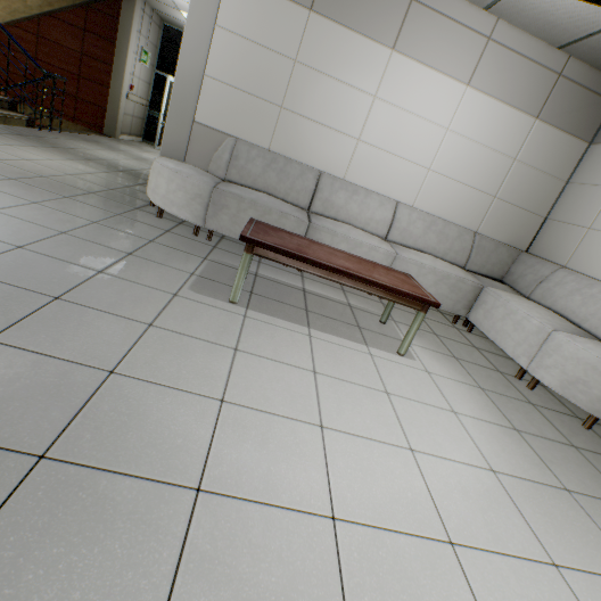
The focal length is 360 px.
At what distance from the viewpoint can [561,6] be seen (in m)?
3.54

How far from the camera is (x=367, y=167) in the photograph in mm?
4674

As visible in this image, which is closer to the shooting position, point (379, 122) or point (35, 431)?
point (35, 431)

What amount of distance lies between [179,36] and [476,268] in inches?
432

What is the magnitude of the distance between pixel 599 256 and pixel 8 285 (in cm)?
532

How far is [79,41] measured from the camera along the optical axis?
916cm

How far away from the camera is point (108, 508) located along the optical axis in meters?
1.08

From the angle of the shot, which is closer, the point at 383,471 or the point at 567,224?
the point at 383,471

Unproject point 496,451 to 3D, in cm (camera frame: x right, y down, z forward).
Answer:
(118, 91, 212)

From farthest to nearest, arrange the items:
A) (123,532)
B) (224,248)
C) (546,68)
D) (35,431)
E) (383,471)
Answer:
(546,68)
(224,248)
(383,471)
(35,431)
(123,532)

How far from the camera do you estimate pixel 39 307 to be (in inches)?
74.3

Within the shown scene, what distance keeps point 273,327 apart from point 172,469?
1.44 m

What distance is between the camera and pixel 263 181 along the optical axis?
175 inches

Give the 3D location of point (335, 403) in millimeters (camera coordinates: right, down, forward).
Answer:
(196, 577, 2005)

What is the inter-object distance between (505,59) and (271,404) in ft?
16.0

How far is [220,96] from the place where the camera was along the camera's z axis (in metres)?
4.35

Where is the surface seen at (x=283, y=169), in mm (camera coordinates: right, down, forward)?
(-192, -1581, 4468)

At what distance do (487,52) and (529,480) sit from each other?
4600mm

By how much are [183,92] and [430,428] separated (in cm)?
437

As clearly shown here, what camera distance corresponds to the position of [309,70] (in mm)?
4284

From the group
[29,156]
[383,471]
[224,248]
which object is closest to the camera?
[383,471]

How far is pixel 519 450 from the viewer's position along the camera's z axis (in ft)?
7.31

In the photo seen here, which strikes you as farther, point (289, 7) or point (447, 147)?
point (447, 147)
